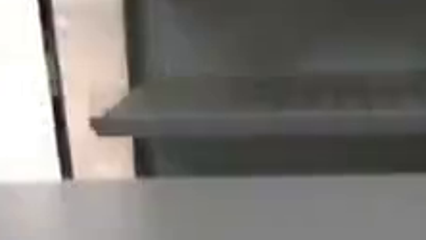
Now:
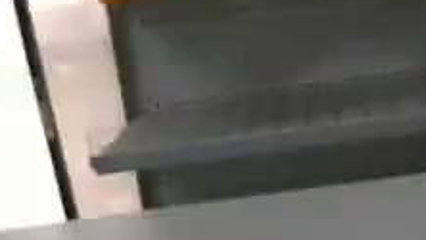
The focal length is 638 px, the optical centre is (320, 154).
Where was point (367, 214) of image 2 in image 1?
[365, 207]
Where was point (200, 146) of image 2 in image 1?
[201, 120]
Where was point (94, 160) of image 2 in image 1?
[95, 122]
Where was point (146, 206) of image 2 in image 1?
[142, 173]
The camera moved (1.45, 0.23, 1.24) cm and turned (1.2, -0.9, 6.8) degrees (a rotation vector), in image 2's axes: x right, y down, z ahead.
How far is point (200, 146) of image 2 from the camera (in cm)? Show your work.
Same point in image 1: (201, 120)
Lens distortion: small
Without the rotation = (201, 120) rotated by (-1.2, 0.9, -6.8) degrees = (209, 147)
Shift in x = 209 - 200 = 9 px, too small to triangulate
Estimated depth: about 119.1 cm
